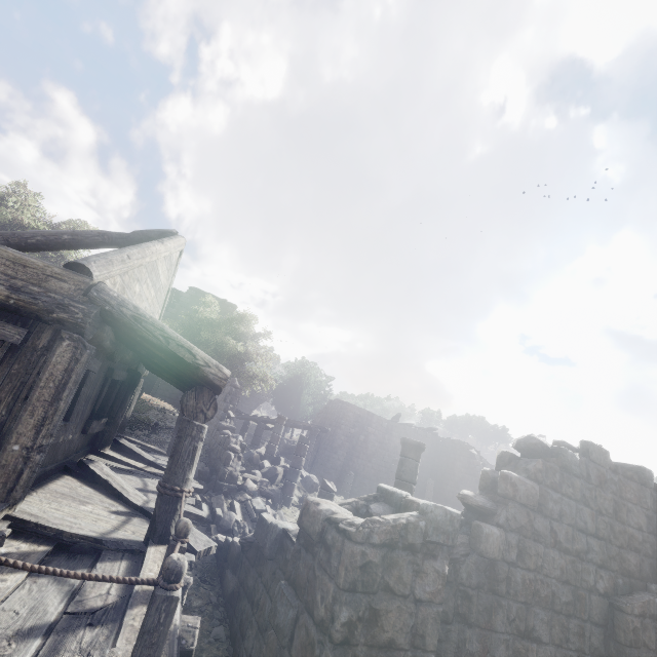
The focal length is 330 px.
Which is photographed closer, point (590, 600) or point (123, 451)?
point (590, 600)

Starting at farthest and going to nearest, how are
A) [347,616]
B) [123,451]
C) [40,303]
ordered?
[123,451], [40,303], [347,616]

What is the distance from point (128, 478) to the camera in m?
7.43

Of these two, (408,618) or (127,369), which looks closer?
(408,618)

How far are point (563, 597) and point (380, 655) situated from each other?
3.65 m

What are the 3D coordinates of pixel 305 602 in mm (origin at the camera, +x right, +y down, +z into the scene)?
(-262, 3107, 3730)

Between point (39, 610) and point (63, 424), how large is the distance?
10.4 ft

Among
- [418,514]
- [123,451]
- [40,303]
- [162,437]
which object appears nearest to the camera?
[418,514]

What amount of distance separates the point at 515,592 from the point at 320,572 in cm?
308

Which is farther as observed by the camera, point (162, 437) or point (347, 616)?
point (162, 437)

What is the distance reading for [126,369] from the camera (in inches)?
343

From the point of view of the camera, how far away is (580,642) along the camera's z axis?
5.06 meters

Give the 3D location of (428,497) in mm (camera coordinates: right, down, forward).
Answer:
(7370, 12434, 24188)

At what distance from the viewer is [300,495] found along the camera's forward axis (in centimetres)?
1491

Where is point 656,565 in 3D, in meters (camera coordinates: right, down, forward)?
(6.23, 4.49, 6.24)

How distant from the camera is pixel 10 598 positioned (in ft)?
9.89

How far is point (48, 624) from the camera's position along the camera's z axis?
2.82 meters

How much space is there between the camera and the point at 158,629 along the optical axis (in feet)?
8.32

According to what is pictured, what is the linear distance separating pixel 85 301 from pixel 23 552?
124 inches

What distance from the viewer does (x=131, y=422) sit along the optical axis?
47.8 ft

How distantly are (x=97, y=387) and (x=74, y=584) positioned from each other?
4356 mm

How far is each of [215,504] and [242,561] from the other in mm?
3835

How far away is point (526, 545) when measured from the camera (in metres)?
4.92
